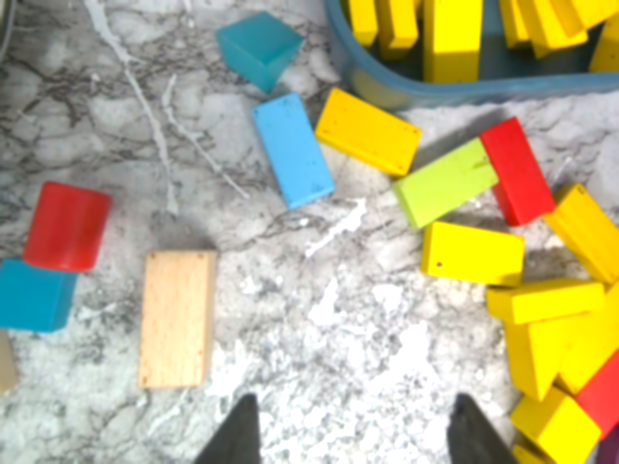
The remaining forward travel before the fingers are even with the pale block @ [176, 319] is 76 mm.
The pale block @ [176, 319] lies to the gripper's left.
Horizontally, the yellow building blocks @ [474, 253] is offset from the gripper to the right.
